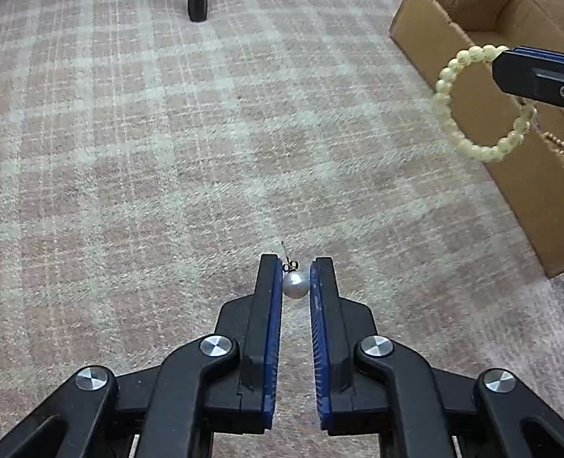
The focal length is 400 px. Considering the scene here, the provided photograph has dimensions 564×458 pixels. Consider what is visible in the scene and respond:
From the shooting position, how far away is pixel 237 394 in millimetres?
76

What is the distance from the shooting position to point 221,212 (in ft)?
0.693

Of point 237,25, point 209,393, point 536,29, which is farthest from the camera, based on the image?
point 536,29

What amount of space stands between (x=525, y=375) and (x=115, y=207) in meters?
0.255

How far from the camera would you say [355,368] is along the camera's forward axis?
8.2cm

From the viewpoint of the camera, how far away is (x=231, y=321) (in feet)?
0.316

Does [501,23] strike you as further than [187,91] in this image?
Yes

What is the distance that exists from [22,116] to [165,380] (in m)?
0.219

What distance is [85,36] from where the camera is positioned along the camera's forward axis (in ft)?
0.811

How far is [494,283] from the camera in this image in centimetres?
22.4

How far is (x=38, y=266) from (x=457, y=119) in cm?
29.3

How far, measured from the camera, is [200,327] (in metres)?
0.183

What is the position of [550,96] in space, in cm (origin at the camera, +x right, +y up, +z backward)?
(10.3, 4.7, -12.3)

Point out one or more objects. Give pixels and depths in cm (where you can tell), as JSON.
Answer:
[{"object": "cardboard box", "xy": [466, 81]}, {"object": "small pearl earring", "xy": [293, 284], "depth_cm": 11.8}]

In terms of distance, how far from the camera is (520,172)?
0.233 m

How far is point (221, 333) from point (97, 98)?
19.9cm

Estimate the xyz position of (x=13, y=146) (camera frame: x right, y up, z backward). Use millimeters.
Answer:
(-162, 43, -199)

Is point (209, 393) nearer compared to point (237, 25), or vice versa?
point (209, 393)
